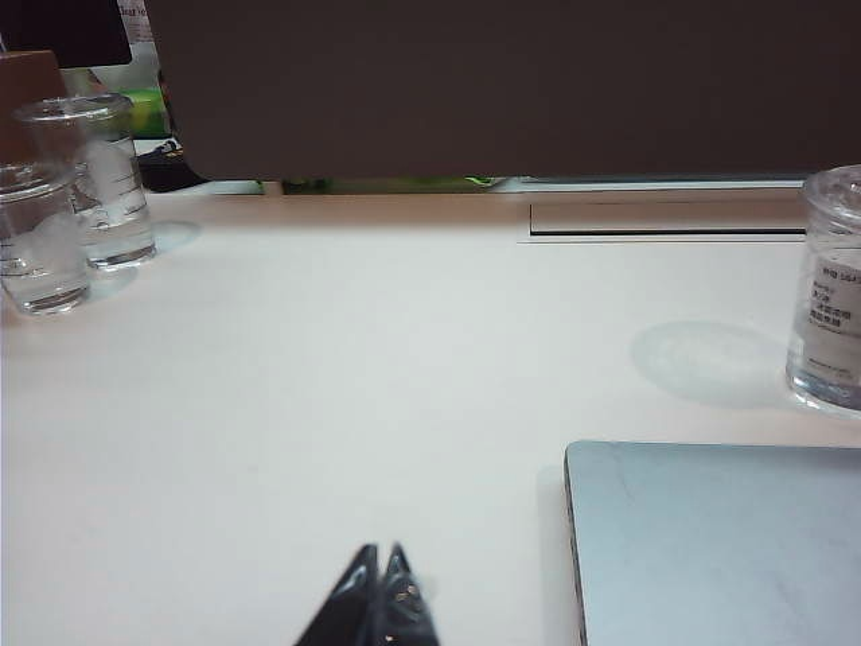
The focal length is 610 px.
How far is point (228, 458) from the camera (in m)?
0.340
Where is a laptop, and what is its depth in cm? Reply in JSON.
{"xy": [706, 545], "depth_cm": 24.8}
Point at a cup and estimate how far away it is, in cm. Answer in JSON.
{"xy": [82, 133], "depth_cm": 52.3}
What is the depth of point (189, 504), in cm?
31.1
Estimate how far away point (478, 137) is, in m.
0.682
